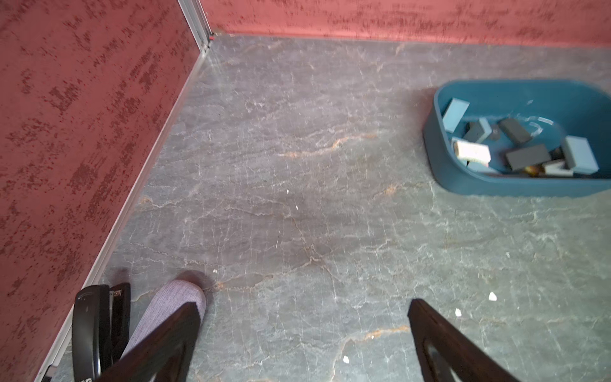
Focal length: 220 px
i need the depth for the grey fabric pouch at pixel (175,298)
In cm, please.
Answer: 24.4 cm
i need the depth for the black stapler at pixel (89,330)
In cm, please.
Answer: 22.6 cm
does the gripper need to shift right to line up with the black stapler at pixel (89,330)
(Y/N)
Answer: N
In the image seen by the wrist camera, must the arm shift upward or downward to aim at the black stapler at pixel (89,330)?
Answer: down
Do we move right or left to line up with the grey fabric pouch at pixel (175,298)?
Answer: left
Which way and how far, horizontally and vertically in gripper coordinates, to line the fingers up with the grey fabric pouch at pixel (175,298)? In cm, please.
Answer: 14.6 cm left, then 12.6 cm down
